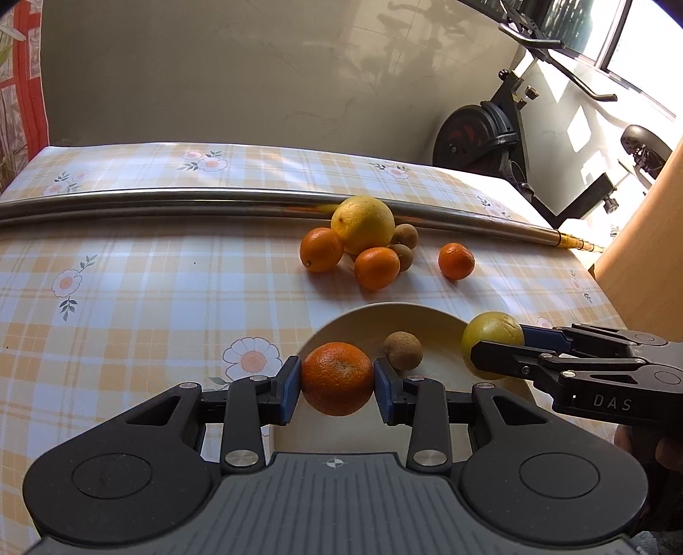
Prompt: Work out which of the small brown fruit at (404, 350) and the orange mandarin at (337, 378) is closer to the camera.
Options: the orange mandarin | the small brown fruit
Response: the orange mandarin

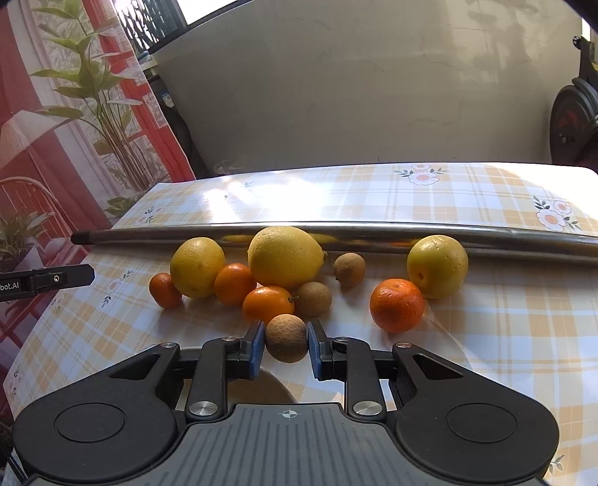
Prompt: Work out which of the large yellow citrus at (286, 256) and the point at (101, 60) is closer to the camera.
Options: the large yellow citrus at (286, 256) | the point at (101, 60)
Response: the large yellow citrus at (286, 256)

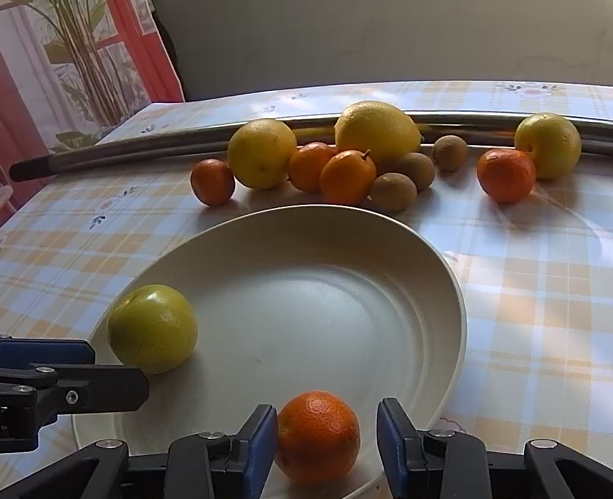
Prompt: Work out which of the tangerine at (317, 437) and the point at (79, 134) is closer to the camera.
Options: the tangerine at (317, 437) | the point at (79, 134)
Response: the tangerine at (317, 437)

